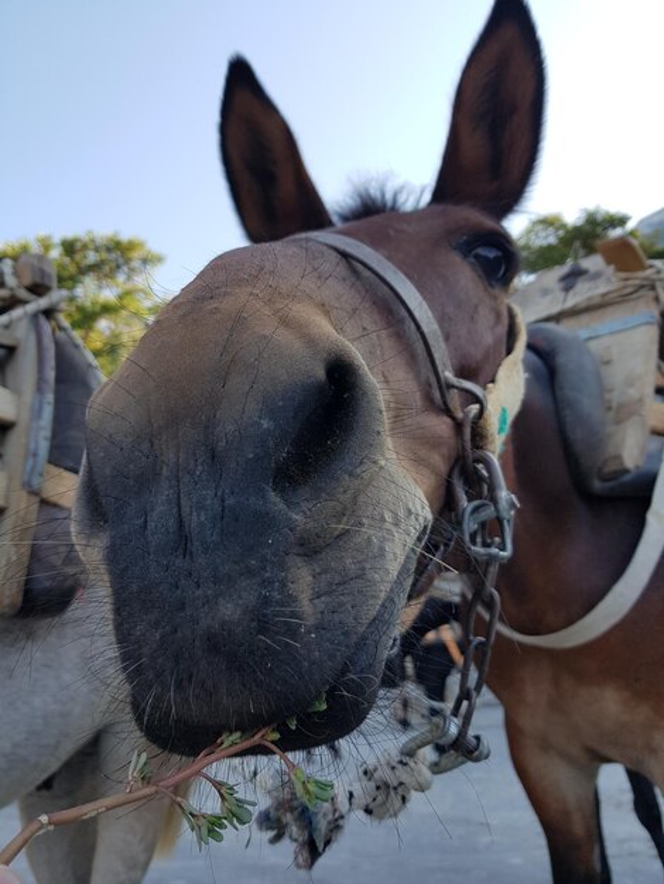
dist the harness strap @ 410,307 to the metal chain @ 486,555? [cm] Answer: 15.6cm.
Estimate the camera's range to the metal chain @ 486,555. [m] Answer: 0.638m.
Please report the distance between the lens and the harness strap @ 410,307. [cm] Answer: 62.3cm.
